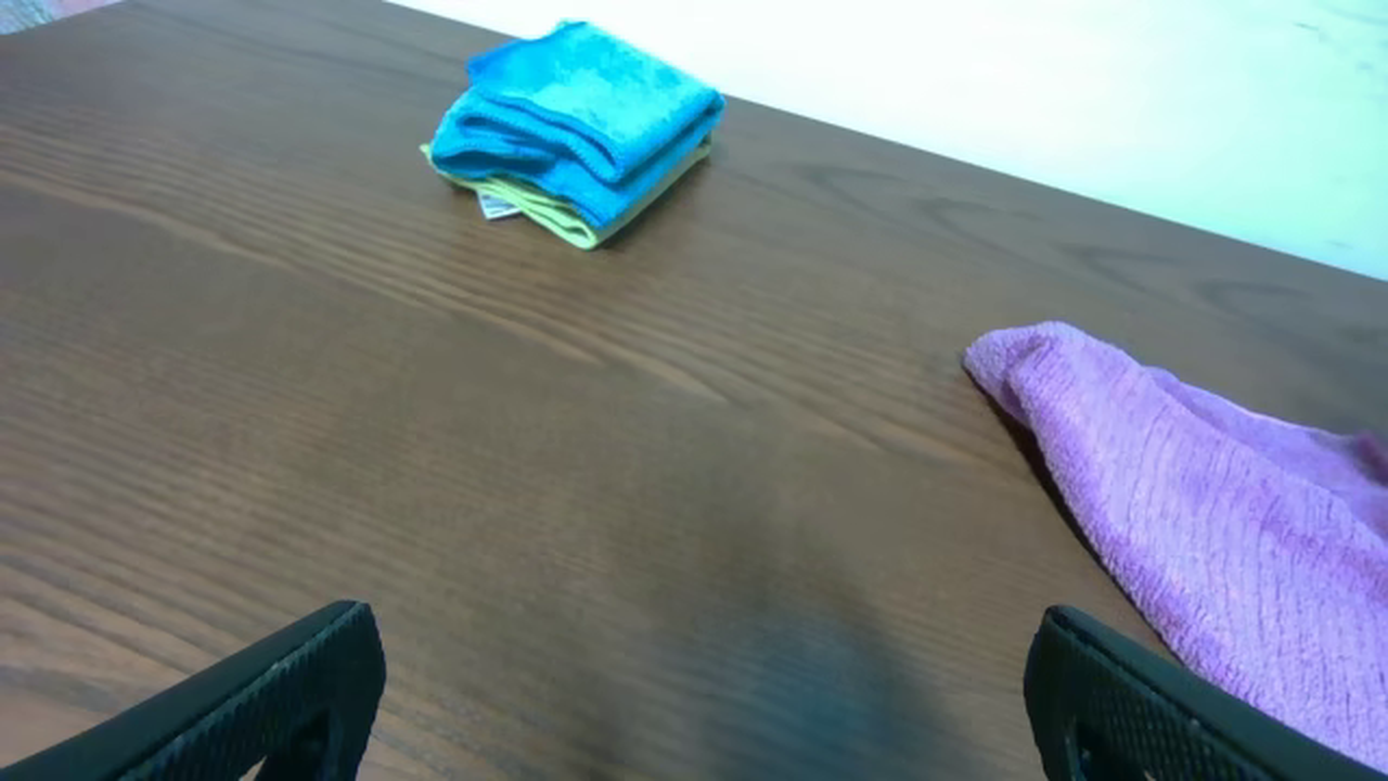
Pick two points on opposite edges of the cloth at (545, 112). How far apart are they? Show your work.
Real size ≈ 11.4 cm
Edges: (471, 77), (669, 171)
Size in pixels = √((669 − 471)² + (171 − 77)²) = 219 px
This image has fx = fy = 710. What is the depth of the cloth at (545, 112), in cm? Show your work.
Depth = focal length × real size ÷ size in pixels = 710 × 11.4 ÷ 219 = 37.0 cm
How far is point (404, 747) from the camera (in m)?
0.201
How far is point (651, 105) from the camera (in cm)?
39.3
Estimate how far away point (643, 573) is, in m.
0.254
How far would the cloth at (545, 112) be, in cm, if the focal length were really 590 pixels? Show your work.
Depth = focal length × real size ÷ size in pixels = 590 × 11.4 ÷ 219 = 30.7 cm
